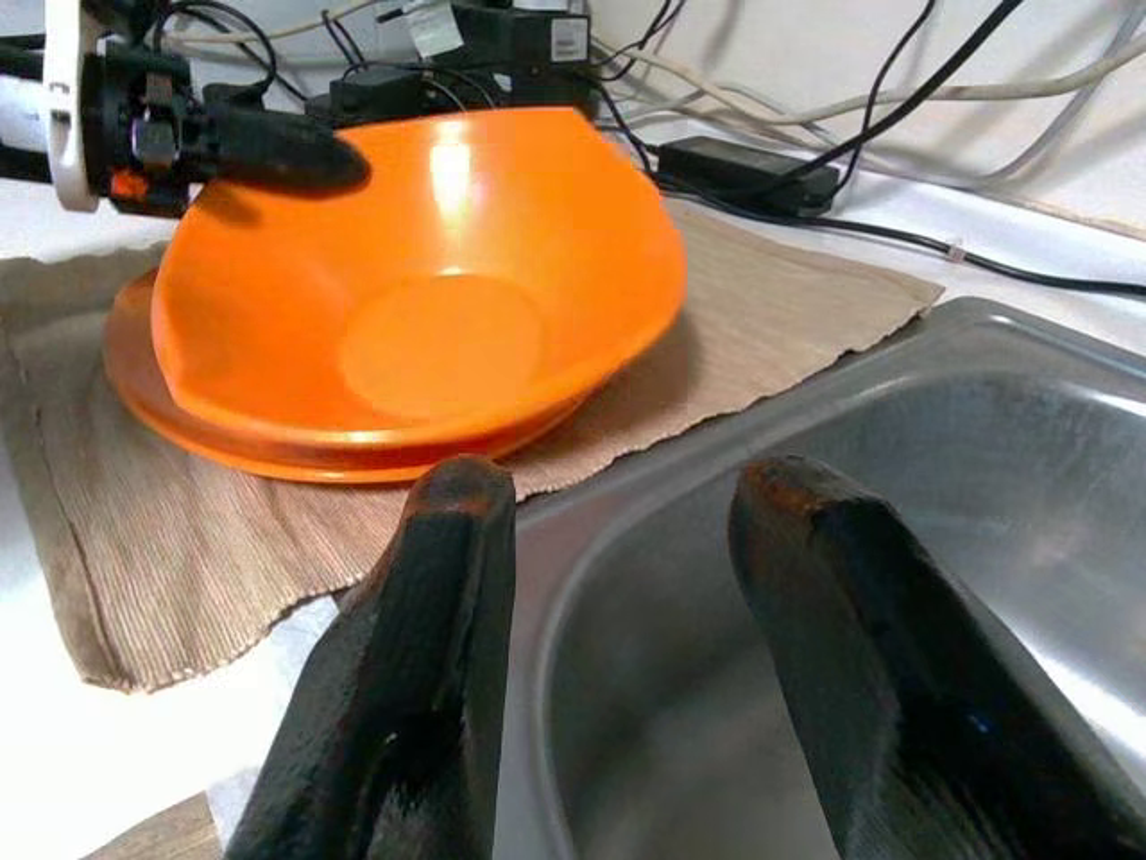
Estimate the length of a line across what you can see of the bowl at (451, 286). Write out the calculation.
Real size ≈ 19.5 cm
Edges: (158, 358), (677, 231)
Size in the image = √((677 - 158)² + (358 - 231)²) = 534 px
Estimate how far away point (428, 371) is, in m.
0.296
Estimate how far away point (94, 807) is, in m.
0.161
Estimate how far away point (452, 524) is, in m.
0.075
